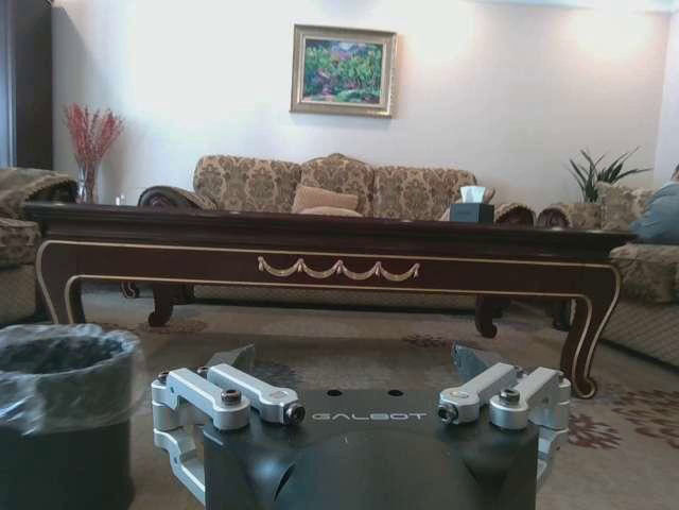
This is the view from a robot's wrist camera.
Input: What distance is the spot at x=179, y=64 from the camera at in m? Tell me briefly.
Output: The distance between the lens and the spot at x=179, y=64 is 3.14 m.
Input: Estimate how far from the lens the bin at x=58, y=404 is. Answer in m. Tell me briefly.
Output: The camera sees the bin at x=58, y=404 at a depth of 0.56 m.
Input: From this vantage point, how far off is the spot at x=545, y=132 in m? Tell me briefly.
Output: The spot at x=545, y=132 has a depth from the camera of 3.28 m.
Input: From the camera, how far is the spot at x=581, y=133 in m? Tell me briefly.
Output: Measured from the camera, the spot at x=581, y=133 is 3.29 m away.
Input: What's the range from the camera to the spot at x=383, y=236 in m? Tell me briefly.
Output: The spot at x=383, y=236 appears at a camera distance of 1.16 m.
